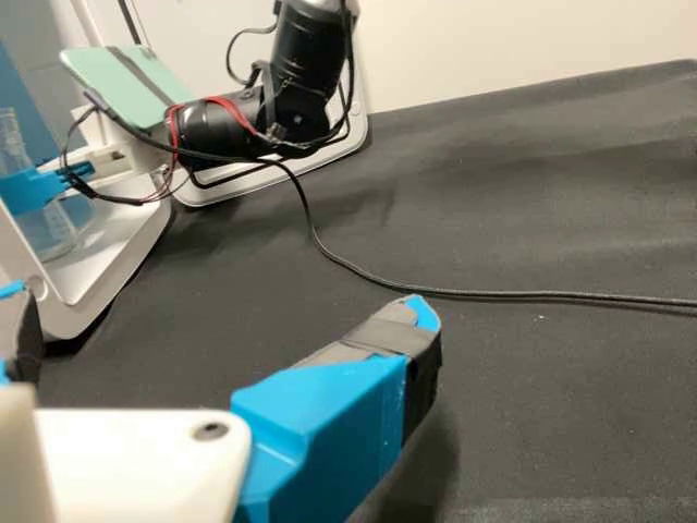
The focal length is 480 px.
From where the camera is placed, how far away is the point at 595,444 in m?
0.211

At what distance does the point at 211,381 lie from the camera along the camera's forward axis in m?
0.307

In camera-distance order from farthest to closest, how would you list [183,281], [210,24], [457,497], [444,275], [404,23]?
[404,23]
[210,24]
[183,281]
[444,275]
[457,497]

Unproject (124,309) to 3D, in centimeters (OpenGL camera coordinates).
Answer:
(-18.7, -3.9, -41.5)

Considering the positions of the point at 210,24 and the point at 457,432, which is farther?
the point at 210,24

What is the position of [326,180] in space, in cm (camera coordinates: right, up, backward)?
(-2.4, 9.8, -57.5)

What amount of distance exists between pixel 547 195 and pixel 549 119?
7.93 inches

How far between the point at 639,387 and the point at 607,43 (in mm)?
583

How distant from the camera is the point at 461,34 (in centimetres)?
67.1

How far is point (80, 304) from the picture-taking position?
393mm

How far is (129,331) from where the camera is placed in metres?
0.382

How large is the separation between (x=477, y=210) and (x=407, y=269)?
0.327 feet

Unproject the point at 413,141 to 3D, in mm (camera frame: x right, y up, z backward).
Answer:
(86, 156, -622)

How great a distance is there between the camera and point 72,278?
430 millimetres

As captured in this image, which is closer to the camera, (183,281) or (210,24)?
(183,281)

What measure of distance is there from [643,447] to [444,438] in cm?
8.1

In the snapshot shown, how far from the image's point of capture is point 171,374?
1.060 ft

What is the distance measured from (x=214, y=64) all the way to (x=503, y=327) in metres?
0.429

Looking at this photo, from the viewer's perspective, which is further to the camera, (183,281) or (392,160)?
(392,160)

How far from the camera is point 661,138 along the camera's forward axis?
0.456 m

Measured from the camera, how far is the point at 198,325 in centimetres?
36.6

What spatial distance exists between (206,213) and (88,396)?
287mm

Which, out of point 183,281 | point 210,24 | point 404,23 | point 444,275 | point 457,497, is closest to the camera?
point 457,497
